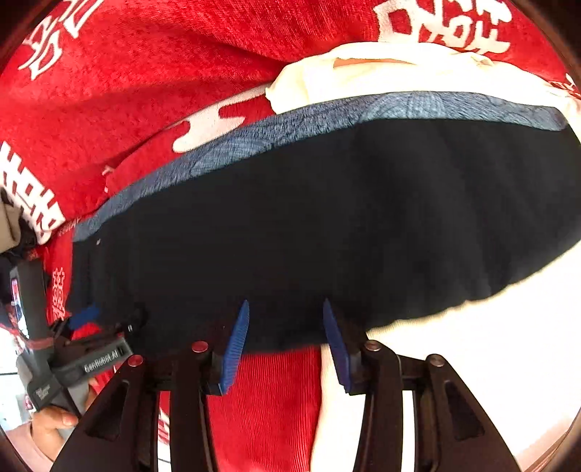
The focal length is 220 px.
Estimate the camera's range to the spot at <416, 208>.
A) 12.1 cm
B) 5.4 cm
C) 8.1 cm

A

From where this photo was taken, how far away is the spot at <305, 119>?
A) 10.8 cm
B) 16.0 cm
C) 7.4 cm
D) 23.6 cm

B

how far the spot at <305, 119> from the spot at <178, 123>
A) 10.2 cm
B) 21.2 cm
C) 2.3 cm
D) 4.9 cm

B

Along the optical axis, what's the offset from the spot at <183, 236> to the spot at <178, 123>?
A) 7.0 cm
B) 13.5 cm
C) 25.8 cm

A

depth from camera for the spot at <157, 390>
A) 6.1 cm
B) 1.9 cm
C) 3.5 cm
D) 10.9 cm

A

